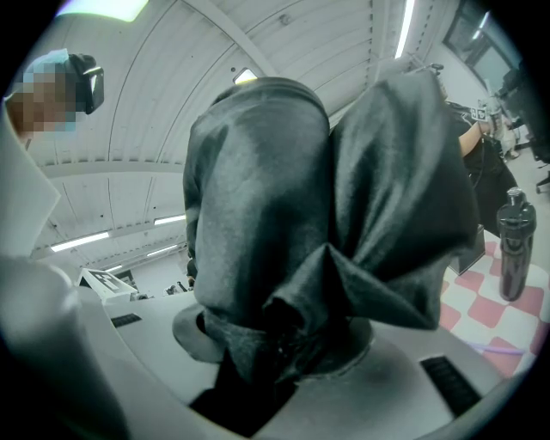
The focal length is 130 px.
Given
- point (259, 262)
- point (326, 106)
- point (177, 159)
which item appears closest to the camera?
point (259, 262)

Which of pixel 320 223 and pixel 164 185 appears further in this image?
pixel 164 185

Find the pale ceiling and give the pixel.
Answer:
(128, 128)

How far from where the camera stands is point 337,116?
215.2cm

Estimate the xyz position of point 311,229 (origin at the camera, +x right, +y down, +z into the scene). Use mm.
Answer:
(27, 8, 92)

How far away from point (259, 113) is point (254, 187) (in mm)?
72

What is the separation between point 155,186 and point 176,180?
0.419m

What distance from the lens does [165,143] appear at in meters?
1.393

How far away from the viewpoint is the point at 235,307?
0.081 metres

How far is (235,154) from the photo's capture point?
95mm

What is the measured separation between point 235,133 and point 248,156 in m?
0.028

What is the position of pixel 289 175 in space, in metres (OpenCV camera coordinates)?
(0.011, -0.031, 0.090)

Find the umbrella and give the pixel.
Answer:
(326, 214)

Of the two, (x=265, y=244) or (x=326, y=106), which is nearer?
(x=265, y=244)

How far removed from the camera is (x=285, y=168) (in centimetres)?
9.0

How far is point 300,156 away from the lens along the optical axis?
93 mm

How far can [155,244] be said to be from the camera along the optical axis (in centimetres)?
402.8

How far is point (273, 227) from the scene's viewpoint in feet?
0.295

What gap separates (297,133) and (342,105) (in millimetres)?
3951
